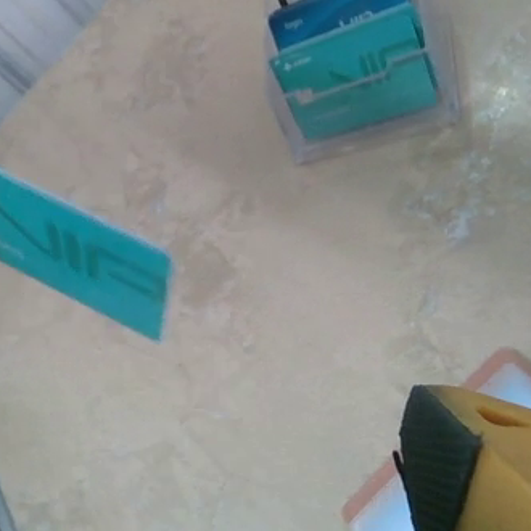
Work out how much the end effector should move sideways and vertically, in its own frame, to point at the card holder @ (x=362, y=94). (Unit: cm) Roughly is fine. Go 11 centimeters to the right and 5 centimeters down.
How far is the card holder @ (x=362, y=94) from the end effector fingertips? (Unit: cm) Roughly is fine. 33 centimeters.
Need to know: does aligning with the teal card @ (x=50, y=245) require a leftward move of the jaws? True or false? True
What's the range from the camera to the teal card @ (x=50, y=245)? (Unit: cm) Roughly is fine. Somewhere near 17 centimeters.
